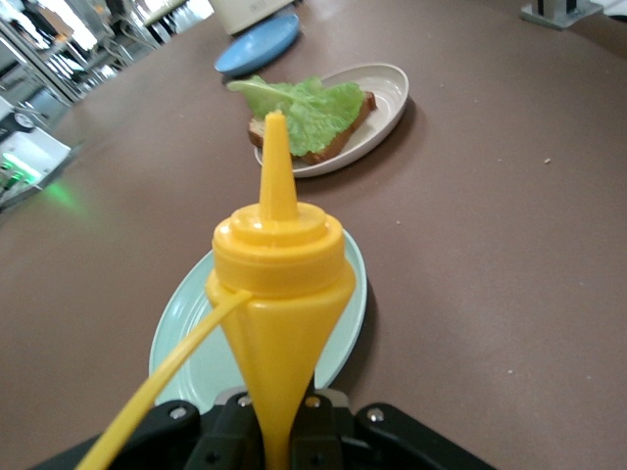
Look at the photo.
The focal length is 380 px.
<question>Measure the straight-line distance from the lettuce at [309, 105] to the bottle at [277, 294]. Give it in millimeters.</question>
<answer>around 365 mm</answer>
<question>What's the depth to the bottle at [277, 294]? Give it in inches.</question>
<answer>around 3.9 in</answer>
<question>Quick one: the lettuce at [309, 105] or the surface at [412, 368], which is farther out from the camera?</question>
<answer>the lettuce at [309, 105]</answer>
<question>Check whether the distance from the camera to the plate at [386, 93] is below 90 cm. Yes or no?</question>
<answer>yes</answer>
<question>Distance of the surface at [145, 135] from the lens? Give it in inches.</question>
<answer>around 31.5 in</answer>
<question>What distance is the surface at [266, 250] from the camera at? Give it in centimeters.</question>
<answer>around 9.8 cm</answer>
